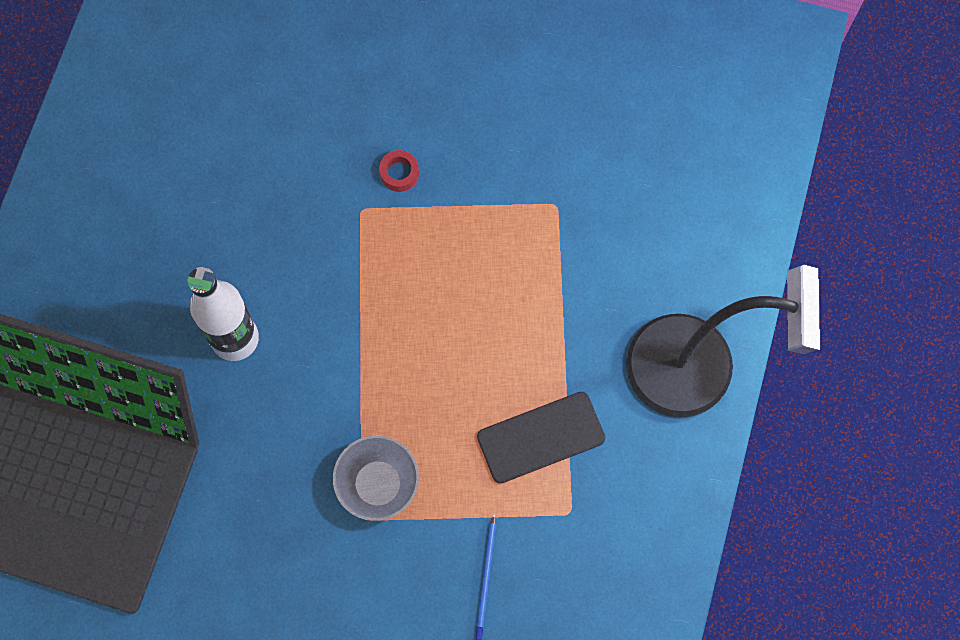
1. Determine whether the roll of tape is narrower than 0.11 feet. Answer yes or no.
No
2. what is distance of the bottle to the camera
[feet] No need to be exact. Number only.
5
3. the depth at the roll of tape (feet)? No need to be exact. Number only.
6
